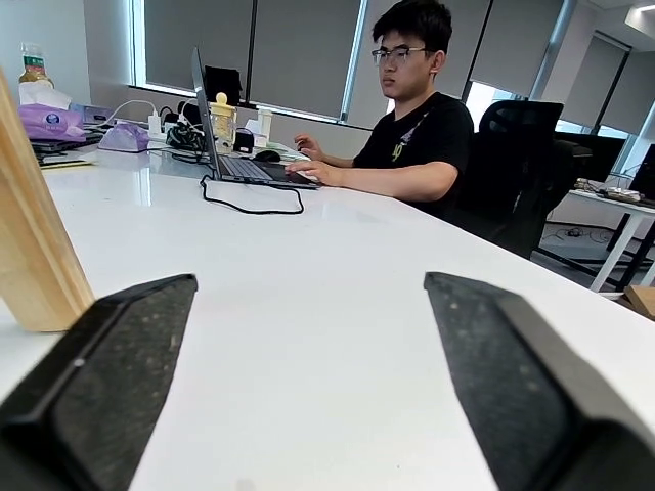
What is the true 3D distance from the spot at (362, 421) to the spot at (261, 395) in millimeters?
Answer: Approx. 57mm
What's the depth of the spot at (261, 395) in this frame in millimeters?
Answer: Approx. 171mm
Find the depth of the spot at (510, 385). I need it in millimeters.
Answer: Approx. 62mm
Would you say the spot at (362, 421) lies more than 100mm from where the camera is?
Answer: Yes
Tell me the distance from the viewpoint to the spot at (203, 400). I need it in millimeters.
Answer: Approx. 162mm
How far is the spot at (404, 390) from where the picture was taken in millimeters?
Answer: Approx. 195mm
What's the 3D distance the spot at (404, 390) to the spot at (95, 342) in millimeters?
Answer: Approx. 178mm
